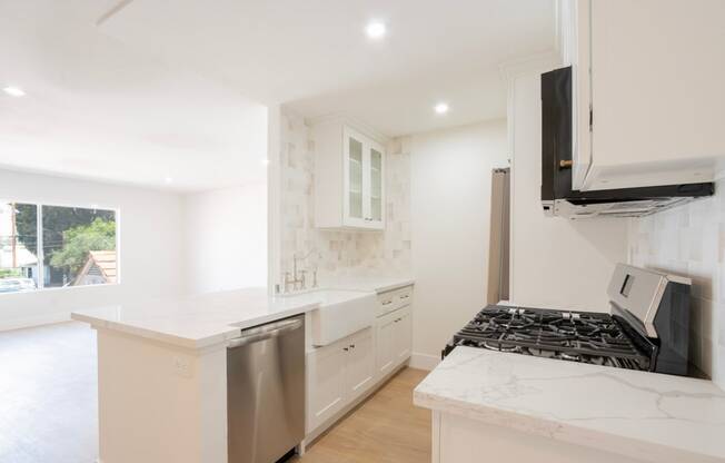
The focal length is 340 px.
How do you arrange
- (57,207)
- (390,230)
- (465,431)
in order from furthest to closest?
(57,207) → (390,230) → (465,431)

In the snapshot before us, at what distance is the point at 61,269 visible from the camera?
233 inches

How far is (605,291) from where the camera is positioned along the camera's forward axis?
1.93m

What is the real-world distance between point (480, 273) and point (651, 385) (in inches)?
93.1

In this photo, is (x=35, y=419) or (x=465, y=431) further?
(x=35, y=419)

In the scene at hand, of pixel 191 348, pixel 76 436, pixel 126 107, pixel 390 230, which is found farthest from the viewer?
pixel 390 230

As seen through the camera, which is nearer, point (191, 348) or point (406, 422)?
point (191, 348)

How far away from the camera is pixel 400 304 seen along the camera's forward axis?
333 cm

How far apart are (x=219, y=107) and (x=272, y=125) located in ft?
1.70

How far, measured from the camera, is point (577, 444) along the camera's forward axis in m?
0.75

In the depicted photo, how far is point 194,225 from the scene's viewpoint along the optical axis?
758 centimetres

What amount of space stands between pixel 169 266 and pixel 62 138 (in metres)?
4.21

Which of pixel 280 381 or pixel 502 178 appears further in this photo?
pixel 502 178

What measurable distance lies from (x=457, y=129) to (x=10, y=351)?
586 centimetres

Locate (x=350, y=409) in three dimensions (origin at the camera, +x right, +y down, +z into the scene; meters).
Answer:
(-0.09, 1.37, 2.64)

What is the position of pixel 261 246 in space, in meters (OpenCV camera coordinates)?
(-1.93, 0.29, 6.57)

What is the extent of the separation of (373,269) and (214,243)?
188 inches

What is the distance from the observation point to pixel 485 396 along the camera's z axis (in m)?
0.86

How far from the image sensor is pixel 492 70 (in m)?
2.27

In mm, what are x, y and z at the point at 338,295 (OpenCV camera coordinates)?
(-186, 497, 2666)

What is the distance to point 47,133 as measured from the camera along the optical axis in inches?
140

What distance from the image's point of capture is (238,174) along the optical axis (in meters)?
5.79

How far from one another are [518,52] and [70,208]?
288 inches
